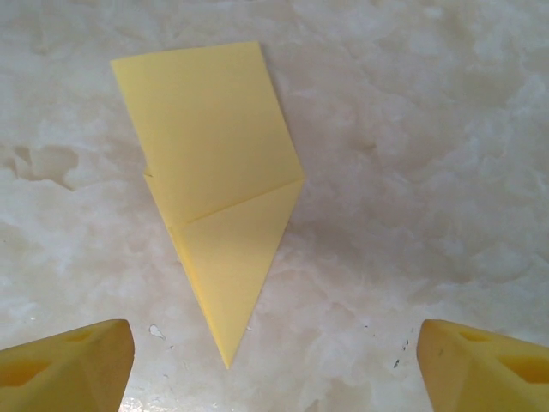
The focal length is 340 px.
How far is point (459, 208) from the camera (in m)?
0.253
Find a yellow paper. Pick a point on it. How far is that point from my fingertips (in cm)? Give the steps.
Where the fingertips would meet: at (276, 337), depth ≈ 9.3 cm
Yellow paper: at (224, 173), depth ≈ 21.6 cm
Forward = object depth - fingertip depth = 21.6 - 9.3 = 12.3 cm
Right of the fingertips ≈ -3.3 cm
Down from the fingertips ≈ -5.8 cm
Straight-line distance = √(forward² + right² + down²) = √(12.3² + (-3.3)² + (-5.8)²) = 14.0 cm
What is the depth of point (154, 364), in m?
0.211
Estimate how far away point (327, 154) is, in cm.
24.4
